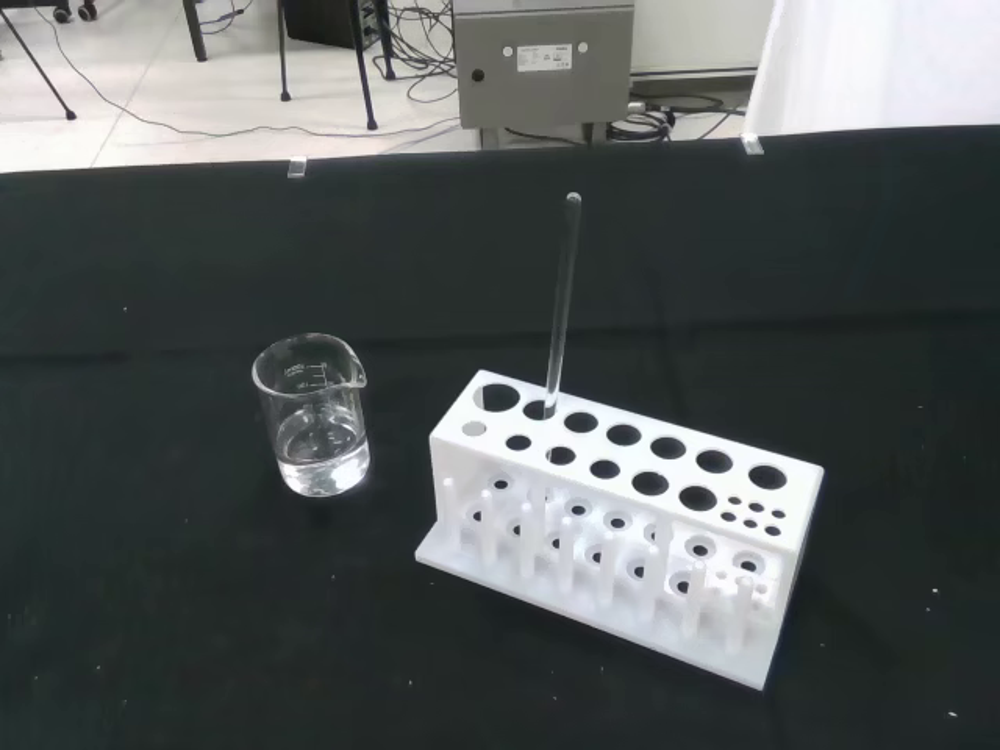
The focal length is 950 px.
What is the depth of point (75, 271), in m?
0.900
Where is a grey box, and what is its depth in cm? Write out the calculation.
Location: (516, 85)
Endpoints: (458, 64), (630, 64)
Apparent span = 630 - 458 = 172 px
Actual span: about 43.7 cm
Distance from the camera = focal length * actual span / apparent span = 950 * 43.7 / 172 = 241.4 cm
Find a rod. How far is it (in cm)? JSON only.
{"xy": [574, 203], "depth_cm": 49.9}
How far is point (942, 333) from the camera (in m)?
0.798
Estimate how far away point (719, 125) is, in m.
2.714
